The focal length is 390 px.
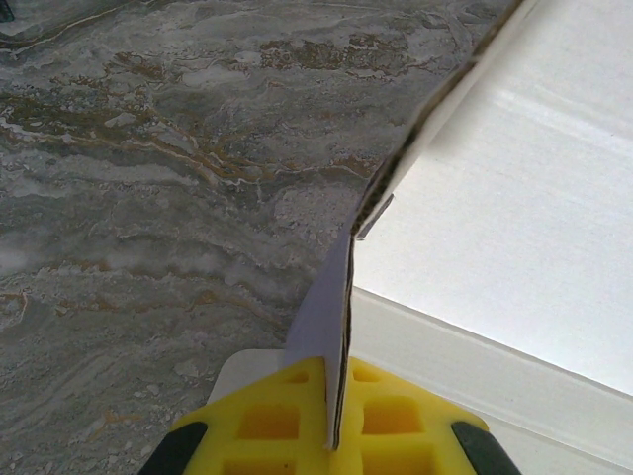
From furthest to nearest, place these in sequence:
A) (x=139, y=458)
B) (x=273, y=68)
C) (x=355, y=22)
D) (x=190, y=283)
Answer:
1. (x=355, y=22)
2. (x=273, y=68)
3. (x=190, y=283)
4. (x=139, y=458)

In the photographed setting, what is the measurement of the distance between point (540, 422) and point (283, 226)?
17.1 centimetres

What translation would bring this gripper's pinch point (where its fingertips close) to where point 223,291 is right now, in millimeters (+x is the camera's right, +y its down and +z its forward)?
(-51, -8, 102)

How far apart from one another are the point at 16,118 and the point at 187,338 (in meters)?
0.151

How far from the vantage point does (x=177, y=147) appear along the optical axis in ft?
0.721

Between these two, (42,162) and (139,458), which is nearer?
(139,458)

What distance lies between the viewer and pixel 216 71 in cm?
24.8

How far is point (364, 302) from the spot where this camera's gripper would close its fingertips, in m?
0.104

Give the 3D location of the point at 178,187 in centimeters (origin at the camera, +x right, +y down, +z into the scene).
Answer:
(-7.8, -2.7, 21.0)

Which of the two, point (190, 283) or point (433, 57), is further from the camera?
point (433, 57)

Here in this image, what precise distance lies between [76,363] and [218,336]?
6.0 cm

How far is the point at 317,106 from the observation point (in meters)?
0.256

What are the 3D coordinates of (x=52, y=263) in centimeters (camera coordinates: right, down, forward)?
(-12.6, 1.2, 18.0)

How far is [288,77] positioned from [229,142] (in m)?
0.067

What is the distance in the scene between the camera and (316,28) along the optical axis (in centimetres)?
28.6

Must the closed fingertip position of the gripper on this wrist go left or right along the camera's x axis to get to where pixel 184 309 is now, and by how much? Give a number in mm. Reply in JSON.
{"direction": "left", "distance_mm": 67}

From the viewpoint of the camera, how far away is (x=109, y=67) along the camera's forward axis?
23.0 cm

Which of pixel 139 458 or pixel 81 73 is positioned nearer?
pixel 139 458

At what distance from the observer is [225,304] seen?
0.192 metres

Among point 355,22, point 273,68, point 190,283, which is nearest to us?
point 190,283

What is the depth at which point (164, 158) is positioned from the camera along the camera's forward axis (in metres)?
0.215

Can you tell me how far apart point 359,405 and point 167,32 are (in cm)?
26.8

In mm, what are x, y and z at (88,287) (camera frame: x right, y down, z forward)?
(-109, 23, 180)

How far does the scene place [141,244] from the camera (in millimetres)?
194

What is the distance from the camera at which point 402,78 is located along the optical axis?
0.938ft

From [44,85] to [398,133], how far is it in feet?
0.702

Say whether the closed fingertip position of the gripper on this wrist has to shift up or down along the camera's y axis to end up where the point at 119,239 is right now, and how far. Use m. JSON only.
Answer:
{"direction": "up", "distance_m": 0.034}
